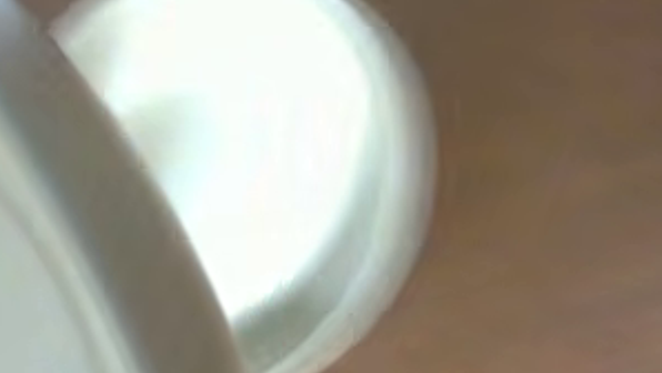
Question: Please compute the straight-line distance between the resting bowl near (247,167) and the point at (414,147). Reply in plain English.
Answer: Best guess: 80 millimeters.

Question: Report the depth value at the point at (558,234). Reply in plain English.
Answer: The point at (558,234) sits about 306 millimeters away.

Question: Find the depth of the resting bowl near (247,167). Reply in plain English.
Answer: It's roughly 350 millimeters from the lens.

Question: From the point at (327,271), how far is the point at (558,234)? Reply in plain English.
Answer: roughly 98 millimeters

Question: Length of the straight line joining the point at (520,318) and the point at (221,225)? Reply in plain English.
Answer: approx 141 millimeters

